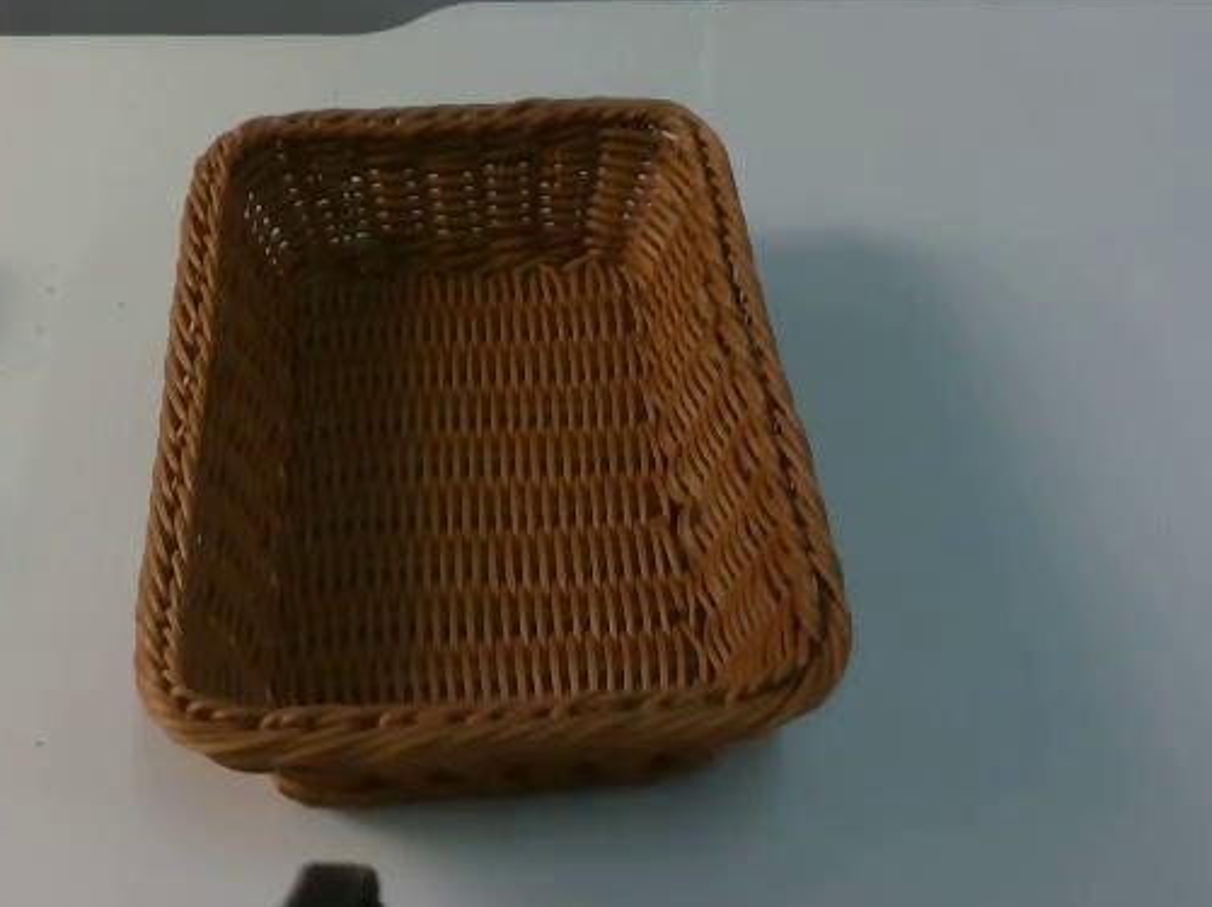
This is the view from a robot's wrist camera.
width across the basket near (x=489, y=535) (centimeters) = 20.0
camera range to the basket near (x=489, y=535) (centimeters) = 51.5
